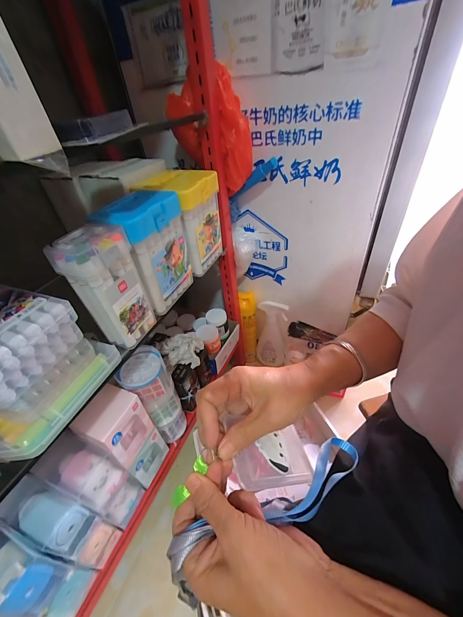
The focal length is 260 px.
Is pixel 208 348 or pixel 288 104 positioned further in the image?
pixel 208 348

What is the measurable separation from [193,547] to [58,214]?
0.595 meters

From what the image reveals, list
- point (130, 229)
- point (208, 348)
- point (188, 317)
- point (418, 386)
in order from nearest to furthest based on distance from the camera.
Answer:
point (418, 386) → point (130, 229) → point (208, 348) → point (188, 317)

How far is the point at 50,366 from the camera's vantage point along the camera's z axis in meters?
0.292

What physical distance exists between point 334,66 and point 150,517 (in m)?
0.941

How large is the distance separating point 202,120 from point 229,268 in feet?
1.004

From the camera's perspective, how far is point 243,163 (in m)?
0.489

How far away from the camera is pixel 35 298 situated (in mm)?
292

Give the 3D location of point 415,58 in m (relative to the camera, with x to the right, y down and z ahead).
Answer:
(0.256, -0.348, 0.362)

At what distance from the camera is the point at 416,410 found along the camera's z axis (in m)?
0.260

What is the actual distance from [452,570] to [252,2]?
2.320 feet

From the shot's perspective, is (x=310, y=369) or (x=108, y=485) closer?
(x=310, y=369)

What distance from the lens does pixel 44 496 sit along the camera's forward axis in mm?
356

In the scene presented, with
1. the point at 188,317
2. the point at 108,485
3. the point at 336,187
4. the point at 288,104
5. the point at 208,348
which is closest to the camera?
the point at 108,485

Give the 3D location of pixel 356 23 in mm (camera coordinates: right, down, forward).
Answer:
(176, -401, 366)

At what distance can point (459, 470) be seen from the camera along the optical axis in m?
0.217

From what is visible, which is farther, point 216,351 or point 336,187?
point 216,351

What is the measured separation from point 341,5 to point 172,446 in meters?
0.796

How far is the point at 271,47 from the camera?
41.9 cm

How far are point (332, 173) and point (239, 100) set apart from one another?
0.687 feet

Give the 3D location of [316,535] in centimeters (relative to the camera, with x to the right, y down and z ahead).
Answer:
(7.1, 18.8, 21.5)

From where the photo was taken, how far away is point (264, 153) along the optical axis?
50.8 cm

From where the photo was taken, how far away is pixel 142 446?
0.454m
